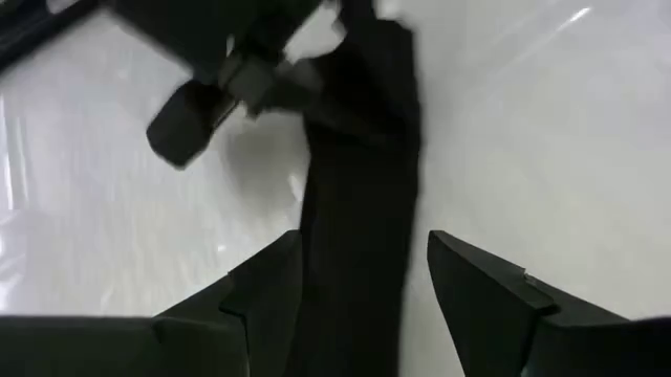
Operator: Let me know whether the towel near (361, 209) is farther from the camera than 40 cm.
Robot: No.
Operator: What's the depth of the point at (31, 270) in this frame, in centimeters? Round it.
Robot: 24 cm.
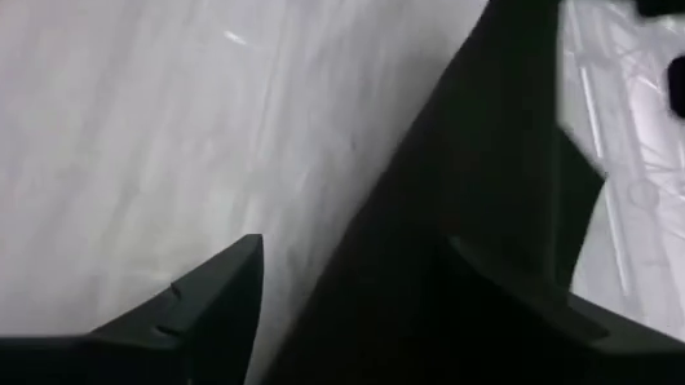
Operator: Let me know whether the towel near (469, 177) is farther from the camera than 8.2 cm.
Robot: Yes.
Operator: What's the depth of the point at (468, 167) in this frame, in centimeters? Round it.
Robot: 13 cm.
